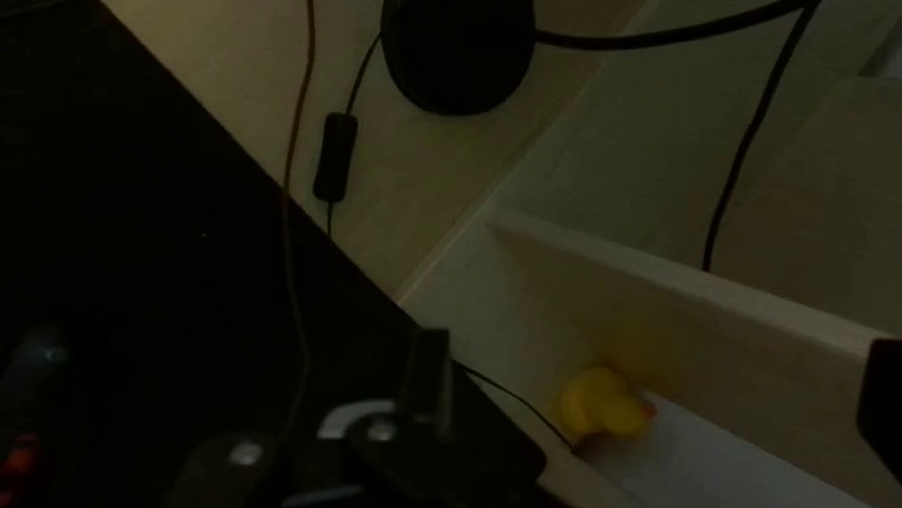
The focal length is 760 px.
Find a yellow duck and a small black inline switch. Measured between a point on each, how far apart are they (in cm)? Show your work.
Yellow duck: pixel (603, 403), depth ≈ 67.0 cm
Small black inline switch: pixel (334, 158), depth ≈ 51.9 cm
Offset in the image plane ≈ 27.7 cm
Depth offset = 67.0 - 51.9 = 15.1 cm
Distance = sqrt(offset in the image plane^2 + depth offset^2) = sqrt(27.7^2 + 15.1^2) = 31.5 cm
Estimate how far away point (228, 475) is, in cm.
10.1
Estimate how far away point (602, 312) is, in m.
0.588
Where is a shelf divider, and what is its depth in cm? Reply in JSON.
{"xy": [741, 311], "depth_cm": 42.9}
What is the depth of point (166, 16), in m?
0.445
